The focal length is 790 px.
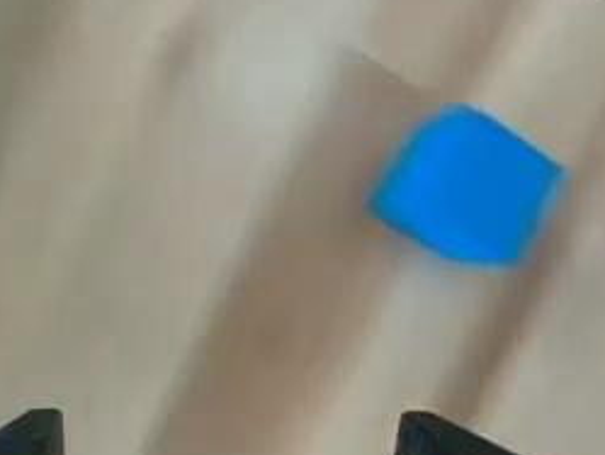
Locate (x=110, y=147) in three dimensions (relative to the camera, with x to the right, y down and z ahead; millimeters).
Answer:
(-52, -22, 210)

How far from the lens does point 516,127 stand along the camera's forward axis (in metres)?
0.243

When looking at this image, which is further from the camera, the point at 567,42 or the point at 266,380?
the point at 567,42

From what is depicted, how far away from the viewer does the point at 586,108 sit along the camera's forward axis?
0.249 metres

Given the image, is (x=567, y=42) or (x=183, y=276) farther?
(x=567, y=42)

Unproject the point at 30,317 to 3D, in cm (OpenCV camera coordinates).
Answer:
(-7.3, 2.4, 20.3)

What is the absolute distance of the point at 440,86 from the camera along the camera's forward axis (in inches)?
9.31

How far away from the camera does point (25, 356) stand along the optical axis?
0.203 m

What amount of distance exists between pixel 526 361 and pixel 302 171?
0.288 ft

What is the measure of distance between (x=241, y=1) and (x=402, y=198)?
0.069 metres

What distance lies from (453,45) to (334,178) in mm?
51

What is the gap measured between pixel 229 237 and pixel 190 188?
0.056 feet

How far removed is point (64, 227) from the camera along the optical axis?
0.206 meters

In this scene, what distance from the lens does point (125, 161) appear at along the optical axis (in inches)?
8.32

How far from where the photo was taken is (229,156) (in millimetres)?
219

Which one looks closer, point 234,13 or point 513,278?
point 234,13

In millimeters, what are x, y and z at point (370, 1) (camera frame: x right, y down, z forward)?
(17, -62, 231)

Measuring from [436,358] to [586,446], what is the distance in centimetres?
5.6

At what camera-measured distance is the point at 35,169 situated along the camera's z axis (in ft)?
0.671

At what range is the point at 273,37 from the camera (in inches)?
8.80

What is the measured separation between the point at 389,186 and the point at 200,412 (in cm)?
8.2
